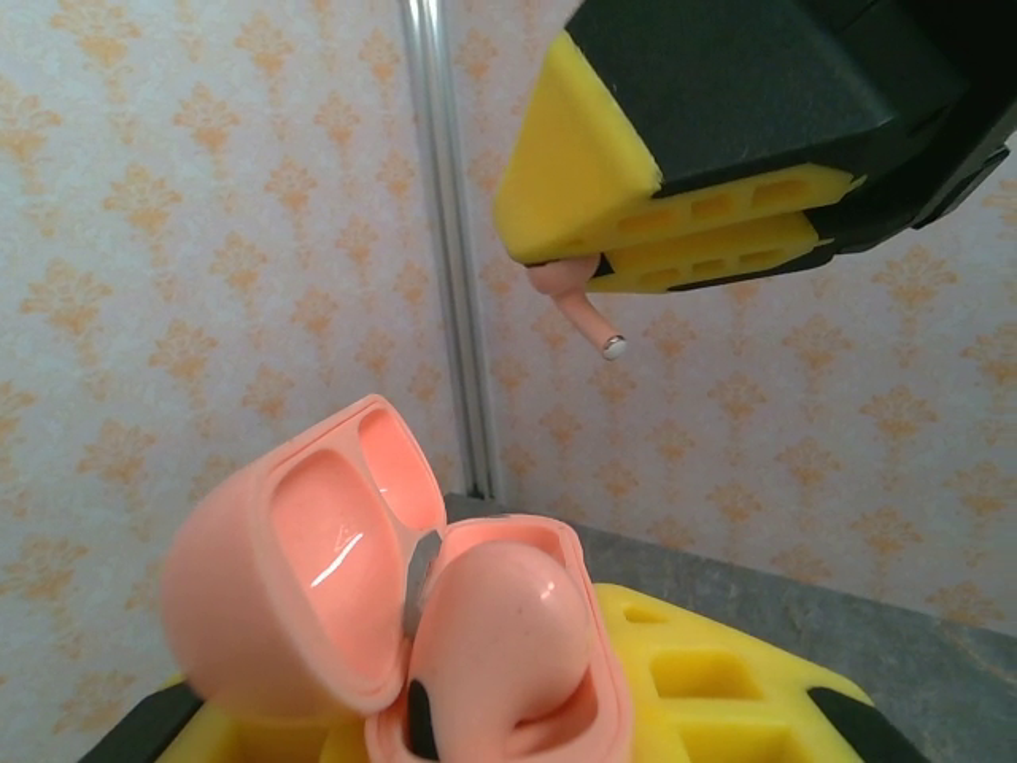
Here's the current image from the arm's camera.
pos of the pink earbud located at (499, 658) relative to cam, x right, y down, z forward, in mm [0, 27, 61]
